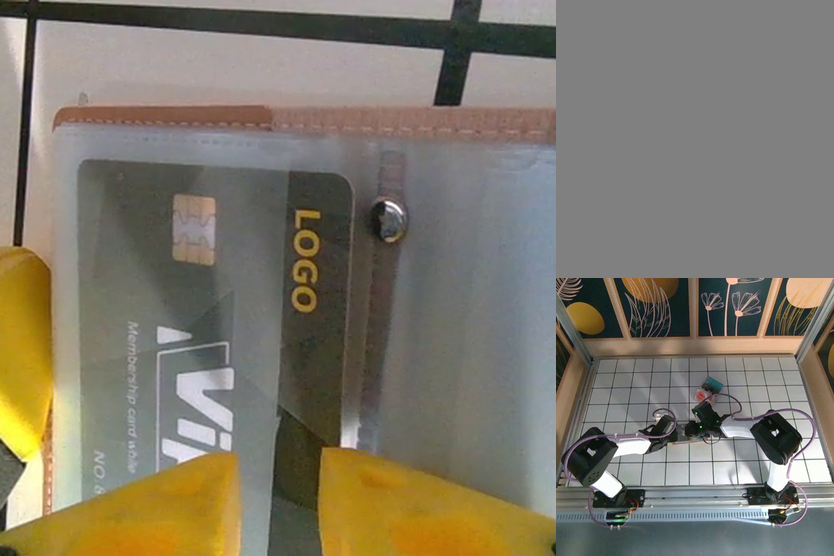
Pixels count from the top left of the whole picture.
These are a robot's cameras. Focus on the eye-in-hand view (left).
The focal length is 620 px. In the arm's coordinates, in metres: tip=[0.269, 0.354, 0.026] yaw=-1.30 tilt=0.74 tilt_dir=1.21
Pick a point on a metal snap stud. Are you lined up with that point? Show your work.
Metal snap stud: pixel (391, 222)
Spot straight below the gripper: (291, 476)
Gap right in the image: about 0.016 m
Gap up in the image: about 0.039 m
Image right, in the arm's axes = (cos(yaw), sin(yaw)) = (cos(-1.30), sin(-1.30)) = (0.267, -0.964)
Image up, in the arm's axes = (-sin(yaw), cos(yaw)) = (0.964, 0.267)
Move = gap right * image right + gap up * image up = 0.016 * (0.267, -0.964) + 0.039 * (0.964, 0.267) = (0.042, -0.005) m
Target = tip + move = (0.269, 0.354) + (0.042, -0.005) = (0.311, 0.349) m
Distance to move = sqrt(0.042^2 + (-0.005)^2) = 0.042 m
Lined up (within 0.02 m)? 0.042 >= 0.02, so no
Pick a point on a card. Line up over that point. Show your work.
Card: pixel (222, 297)
Spot straight below the gripper: (291, 476)
Gap right in the image: about -0.011 m
Gap up in the image: about 0.027 m
Image right, in the arm's axes = (cos(yaw), sin(yaw)) = (cos(-1.30), sin(-1.30)) = (0.267, -0.964)
Image up, in the arm's axes = (-sin(yaw), cos(yaw)) = (0.964, 0.267)
Move = gap right * image right + gap up * image up = -0.011 * (0.267, -0.964) + 0.027 * (0.964, 0.267) = (0.023, 0.018) m
Target = tip + move = (0.269, 0.354) + (0.023, 0.018) = (0.292, 0.372) m
Distance to move = sqrt(0.023^2 + 0.018^2) = 0.029 m
Already lined up (within 0.02 m)? 0.029 >= 0.02, so no
